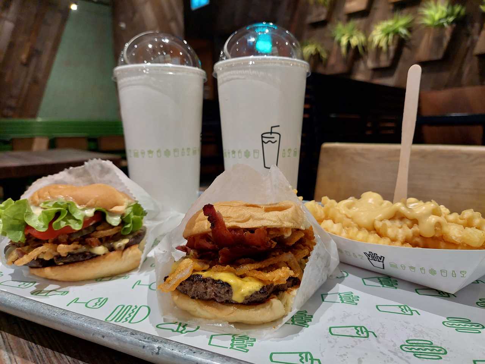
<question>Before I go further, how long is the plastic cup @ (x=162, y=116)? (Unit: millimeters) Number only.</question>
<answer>190</answer>
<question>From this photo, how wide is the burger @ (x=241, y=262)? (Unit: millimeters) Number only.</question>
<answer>111</answer>
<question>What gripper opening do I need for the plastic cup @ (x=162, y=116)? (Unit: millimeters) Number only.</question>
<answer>85</answer>
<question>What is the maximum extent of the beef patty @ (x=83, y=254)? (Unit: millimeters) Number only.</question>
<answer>121</answer>
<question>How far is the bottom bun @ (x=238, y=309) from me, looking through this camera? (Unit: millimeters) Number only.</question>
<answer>289</answer>
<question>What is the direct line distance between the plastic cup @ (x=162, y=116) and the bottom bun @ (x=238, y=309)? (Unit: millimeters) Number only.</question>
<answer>235</answer>
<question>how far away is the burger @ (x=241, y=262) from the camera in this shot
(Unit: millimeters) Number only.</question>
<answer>308</answer>
